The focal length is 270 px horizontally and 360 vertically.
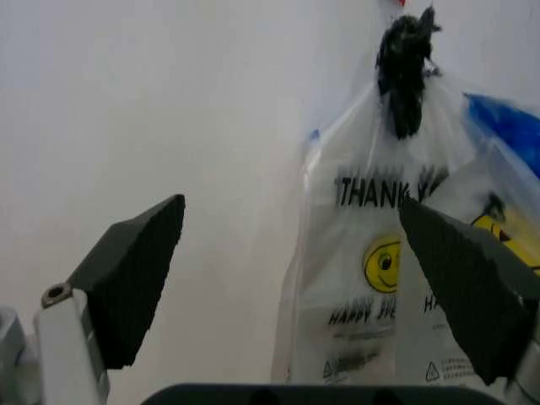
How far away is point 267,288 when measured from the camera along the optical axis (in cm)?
43.3

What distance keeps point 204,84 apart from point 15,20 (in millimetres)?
230

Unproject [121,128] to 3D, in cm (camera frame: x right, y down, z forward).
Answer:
(-20.0, -7.7, 36.9)

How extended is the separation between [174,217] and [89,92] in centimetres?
33.2

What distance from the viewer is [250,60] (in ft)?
1.268

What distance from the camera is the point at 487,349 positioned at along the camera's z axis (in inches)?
3.16

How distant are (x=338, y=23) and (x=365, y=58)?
0.058m

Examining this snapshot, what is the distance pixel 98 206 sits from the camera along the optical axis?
376 millimetres

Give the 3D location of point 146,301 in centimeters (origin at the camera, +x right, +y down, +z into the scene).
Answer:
(-4.2, 2.5, 9.4)

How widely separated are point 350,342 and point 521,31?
479mm

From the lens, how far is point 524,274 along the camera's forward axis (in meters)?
0.076

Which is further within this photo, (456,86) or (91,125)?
(456,86)

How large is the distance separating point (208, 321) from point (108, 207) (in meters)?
0.191

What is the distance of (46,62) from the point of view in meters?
0.343

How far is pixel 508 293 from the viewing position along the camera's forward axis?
0.073 metres

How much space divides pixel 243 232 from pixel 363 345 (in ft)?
0.733

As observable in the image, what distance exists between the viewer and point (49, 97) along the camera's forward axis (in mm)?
349

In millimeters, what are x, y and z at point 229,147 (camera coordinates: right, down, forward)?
(-58, -62, 397)

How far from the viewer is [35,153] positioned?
0.354 m
